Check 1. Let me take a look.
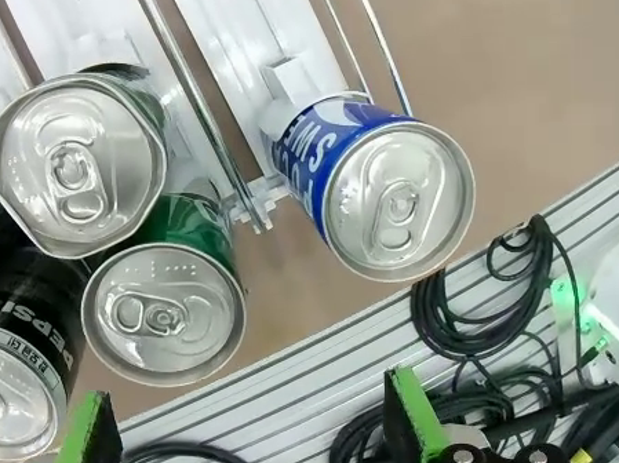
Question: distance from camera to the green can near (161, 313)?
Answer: 145 millimeters

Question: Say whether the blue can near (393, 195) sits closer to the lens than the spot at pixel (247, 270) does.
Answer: yep

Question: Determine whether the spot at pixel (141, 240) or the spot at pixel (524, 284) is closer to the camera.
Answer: the spot at pixel (141, 240)

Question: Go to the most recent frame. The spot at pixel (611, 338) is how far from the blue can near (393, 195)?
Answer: 529 millimeters

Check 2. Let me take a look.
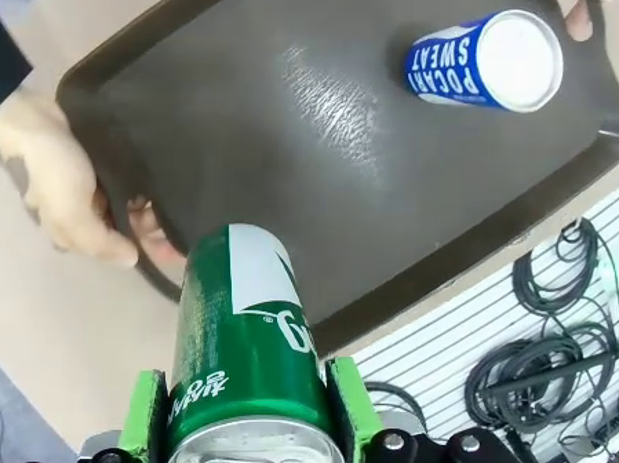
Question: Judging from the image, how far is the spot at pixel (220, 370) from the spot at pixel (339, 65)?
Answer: 262 millimeters

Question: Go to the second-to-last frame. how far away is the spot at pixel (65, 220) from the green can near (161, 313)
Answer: 40 millimeters

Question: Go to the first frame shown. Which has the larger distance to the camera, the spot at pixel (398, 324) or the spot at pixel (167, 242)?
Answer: the spot at pixel (398, 324)

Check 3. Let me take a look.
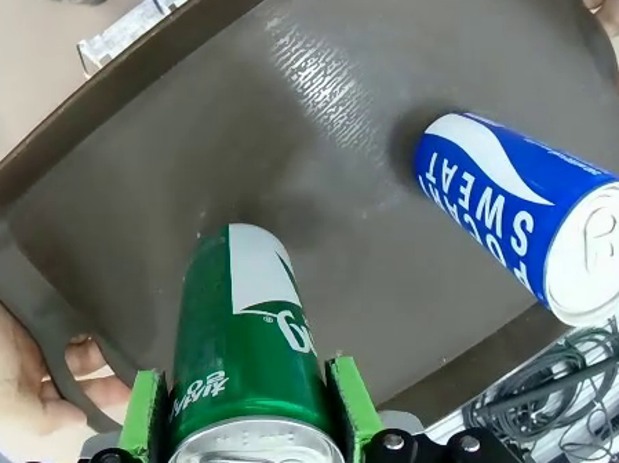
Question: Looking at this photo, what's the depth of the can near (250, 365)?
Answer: 128 millimeters

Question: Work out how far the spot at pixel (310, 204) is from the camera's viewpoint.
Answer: 243 millimeters

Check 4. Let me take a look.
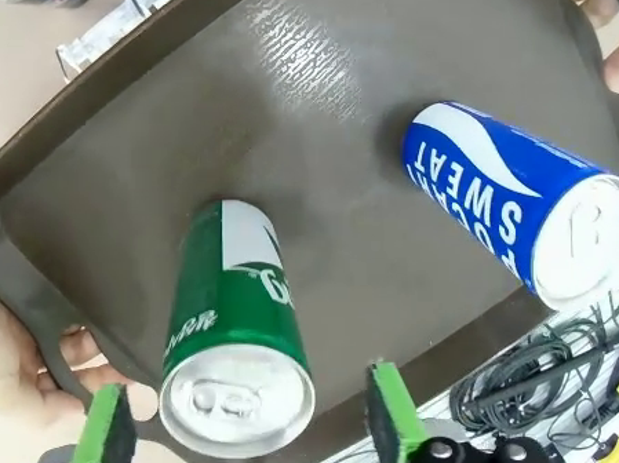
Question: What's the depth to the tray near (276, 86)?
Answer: 232 millimeters

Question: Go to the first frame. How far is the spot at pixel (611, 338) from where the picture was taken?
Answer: 525 millimeters

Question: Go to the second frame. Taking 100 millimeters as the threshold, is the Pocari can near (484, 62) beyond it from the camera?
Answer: yep

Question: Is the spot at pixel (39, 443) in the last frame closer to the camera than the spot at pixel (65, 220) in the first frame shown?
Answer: nope

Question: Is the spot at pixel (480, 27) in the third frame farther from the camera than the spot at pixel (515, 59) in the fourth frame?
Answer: nope

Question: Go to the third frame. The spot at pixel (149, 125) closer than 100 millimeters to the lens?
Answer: nope

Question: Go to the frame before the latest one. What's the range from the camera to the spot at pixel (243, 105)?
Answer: 216 millimeters

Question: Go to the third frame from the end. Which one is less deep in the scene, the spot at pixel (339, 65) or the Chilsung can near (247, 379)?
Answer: the Chilsung can near (247, 379)

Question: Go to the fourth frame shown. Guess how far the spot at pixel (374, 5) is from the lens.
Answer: 224 millimeters

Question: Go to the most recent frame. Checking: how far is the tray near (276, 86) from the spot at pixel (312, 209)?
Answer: 71 millimeters

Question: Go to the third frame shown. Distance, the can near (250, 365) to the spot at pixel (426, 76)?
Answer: 161 millimeters

